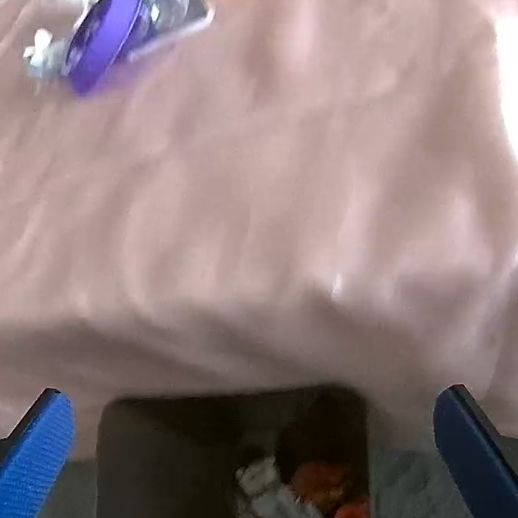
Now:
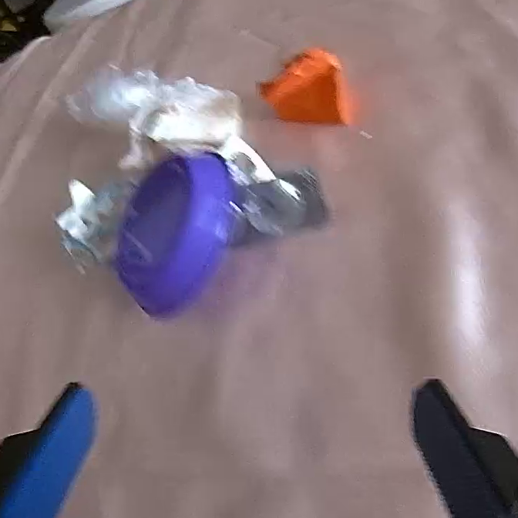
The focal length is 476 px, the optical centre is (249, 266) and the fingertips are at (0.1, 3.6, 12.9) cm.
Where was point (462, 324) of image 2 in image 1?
[299, 43]
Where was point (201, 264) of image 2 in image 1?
[115, 49]
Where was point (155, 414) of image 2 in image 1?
[76, 150]
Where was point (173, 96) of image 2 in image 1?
out of view
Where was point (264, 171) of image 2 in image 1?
out of view
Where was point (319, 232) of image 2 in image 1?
[205, 28]
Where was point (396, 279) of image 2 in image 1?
[255, 37]
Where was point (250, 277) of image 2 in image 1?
[155, 60]
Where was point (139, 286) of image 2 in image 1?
[73, 74]
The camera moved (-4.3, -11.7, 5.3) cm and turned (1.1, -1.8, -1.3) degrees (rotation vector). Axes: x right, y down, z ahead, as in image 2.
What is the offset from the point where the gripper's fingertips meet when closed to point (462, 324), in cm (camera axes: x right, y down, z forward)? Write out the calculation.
In image 1: (299, 43)
Lens distortion: too large to triangulate
Estimated depth: about 15.4 cm
Right of the camera: about 7.5 cm
Down from the camera: about 2.0 cm
Offset = (right, down, depth) - fingertips = (7.5, 2.0, 15.4) - (0.1, 3.6, 12.9) = (7.4, -1.6, 2.5) cm
Would the fingertips close on that exact spot? no
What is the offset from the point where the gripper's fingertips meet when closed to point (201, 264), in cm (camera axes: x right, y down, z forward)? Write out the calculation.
In image 1: (115, 49)
Lens distortion: too large to triangulate
Estimated depth: about 17.2 cm
Right of the camera = (x - centre x) * depth / focal length = (201 - 249) * 17.2 / 476 = -1.7 cm
Down from the camera = (y - centre y) * depth / focal length = (264 - 266) * 17.2 / 476 = -0.1 cm
Offset = (right, down, depth) - fingertips = (-1.7, -0.1, 17.2) - (0.1, 3.6, 12.9) = (-1.8, -3.7, 4.3) cm
Would the fingertips close on that exact spot? no
